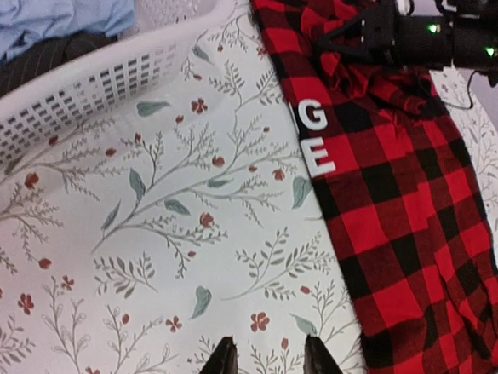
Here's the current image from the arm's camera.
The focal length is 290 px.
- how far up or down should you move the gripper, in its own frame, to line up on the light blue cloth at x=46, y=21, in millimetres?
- The up/down move of the end effector in its own frame that lines it up with the light blue cloth at x=46, y=21 is 151 millimetres up.
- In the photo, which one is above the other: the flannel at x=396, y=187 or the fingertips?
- The flannel at x=396, y=187 appears above the fingertips in the photo.
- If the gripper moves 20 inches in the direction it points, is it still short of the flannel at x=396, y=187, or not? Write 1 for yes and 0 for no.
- 0
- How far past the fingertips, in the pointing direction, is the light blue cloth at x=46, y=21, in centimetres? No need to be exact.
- Counting only the direction the gripper points, the light blue cloth at x=46, y=21 is ahead of the jaw tips by 14 centimetres.
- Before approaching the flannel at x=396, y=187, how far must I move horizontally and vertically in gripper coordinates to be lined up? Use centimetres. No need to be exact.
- To center the flannel at x=396, y=187 on the tool axis, the gripper moves 13 centimetres right and 2 centimetres down.
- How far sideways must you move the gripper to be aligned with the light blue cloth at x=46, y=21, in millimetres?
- The horizontal offset in the image from the tool tip to the light blue cloth at x=46, y=21 is 182 millimetres left.
